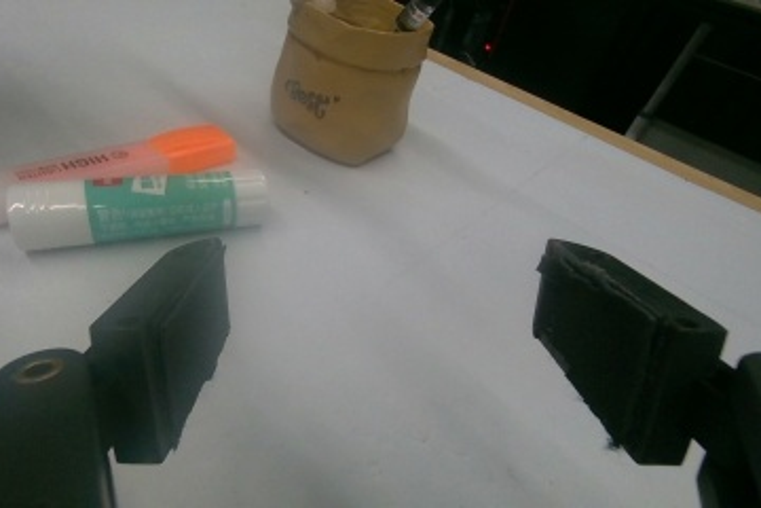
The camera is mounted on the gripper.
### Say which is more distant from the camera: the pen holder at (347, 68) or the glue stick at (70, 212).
My answer is the pen holder.

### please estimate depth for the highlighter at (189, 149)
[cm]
23.0 cm.

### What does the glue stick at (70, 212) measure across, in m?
About 0.024 m across.

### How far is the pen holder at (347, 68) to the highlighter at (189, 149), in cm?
That's roughly 9.0 cm.

